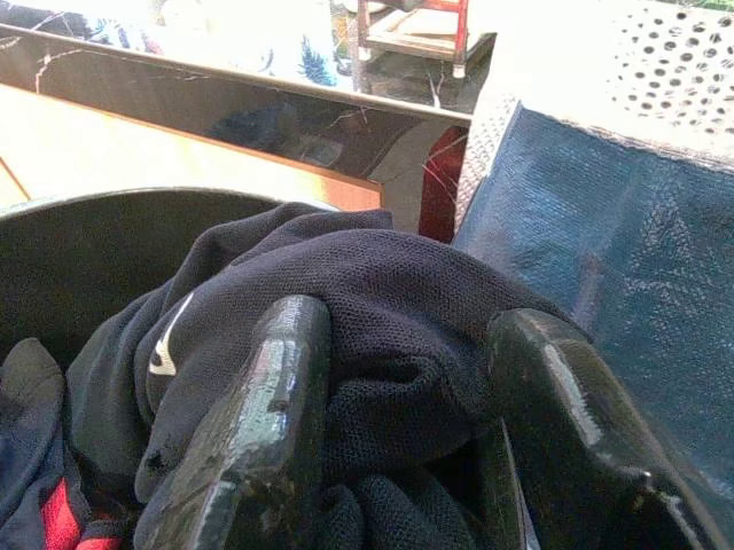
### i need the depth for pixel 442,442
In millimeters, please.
94 millimeters or so.

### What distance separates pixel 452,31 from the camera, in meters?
It's 0.459 meters away.

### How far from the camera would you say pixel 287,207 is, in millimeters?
Its depth is about 173 millimeters.

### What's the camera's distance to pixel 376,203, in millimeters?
I'd estimate 523 millimeters.

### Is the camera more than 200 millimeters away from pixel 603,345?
Yes.

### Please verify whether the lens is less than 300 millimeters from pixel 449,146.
No.

